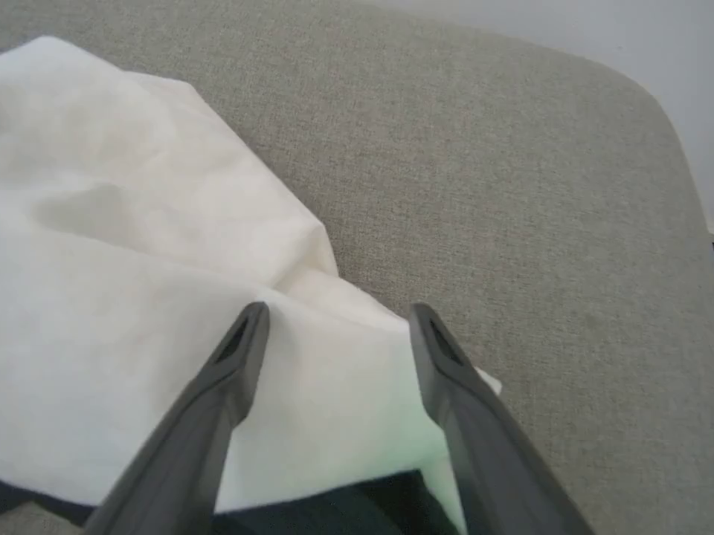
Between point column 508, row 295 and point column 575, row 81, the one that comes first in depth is point column 508, row 295.
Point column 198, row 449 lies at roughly 2.6 in from the camera.
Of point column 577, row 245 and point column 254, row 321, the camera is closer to point column 254, row 321.
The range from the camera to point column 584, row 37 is 15.1 in.
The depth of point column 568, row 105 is 11.0 in.
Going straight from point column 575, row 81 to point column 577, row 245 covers 6.2 in.
